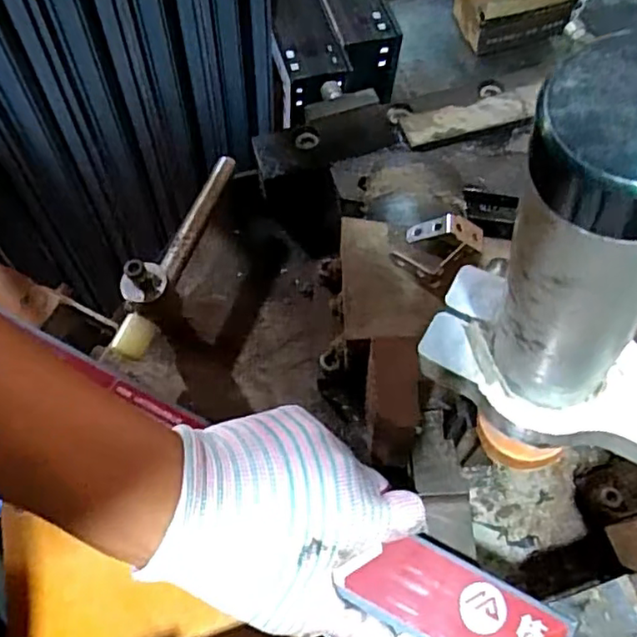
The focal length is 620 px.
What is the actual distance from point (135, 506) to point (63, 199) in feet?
1.759

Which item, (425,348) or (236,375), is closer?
(425,348)

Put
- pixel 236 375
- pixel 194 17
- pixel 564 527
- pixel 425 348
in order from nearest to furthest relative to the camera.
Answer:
pixel 425 348 → pixel 564 527 → pixel 236 375 → pixel 194 17

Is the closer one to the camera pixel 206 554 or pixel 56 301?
pixel 206 554

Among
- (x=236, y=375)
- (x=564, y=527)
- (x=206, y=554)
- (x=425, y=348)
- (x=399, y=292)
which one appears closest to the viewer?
(x=425, y=348)

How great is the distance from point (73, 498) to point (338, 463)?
12.0cm

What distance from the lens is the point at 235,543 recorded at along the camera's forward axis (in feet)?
0.962

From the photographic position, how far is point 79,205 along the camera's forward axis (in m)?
0.737

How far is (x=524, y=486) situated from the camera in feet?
1.345

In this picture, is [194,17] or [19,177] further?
[19,177]

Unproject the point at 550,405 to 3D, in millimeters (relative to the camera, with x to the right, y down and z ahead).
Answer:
(75, 28, 199)

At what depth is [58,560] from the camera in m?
0.399

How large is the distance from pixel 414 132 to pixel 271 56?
0.911 ft

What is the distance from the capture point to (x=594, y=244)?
0.365 feet

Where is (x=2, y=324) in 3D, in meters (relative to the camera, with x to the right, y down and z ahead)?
(-0.148, 0.002, 0.302)

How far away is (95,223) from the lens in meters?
0.756

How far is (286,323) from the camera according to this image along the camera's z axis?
46.3 cm

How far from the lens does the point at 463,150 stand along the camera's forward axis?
18.09 inches

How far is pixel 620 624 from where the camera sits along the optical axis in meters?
0.309

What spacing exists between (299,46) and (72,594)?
0.532 metres

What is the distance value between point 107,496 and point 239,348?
0.186 meters

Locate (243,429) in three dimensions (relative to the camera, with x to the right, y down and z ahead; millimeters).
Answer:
(-38, 57, 328)

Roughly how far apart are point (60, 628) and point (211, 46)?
0.521 meters
